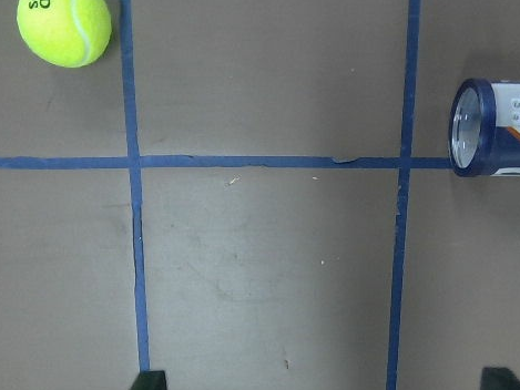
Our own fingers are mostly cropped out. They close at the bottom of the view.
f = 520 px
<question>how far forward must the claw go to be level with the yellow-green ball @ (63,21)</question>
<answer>Roughly 25.3 cm.</answer>
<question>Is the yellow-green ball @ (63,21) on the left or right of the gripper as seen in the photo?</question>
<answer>Left, that's it.</answer>
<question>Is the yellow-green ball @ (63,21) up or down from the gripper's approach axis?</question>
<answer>Move up.</answer>
